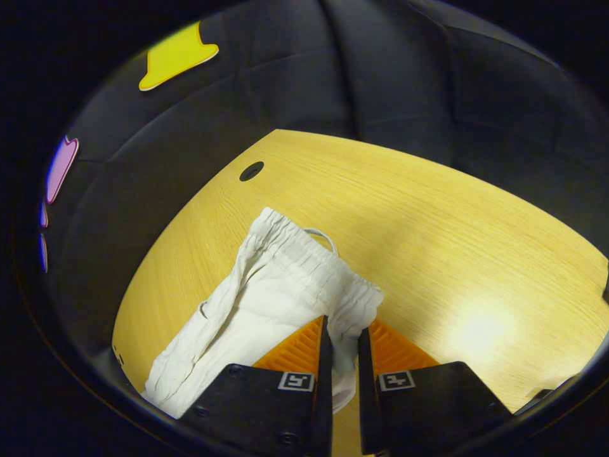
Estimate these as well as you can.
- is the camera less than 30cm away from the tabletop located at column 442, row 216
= Yes
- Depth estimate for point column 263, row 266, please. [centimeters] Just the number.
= 17.4
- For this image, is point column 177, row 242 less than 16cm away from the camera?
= No
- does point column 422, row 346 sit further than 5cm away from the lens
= Yes
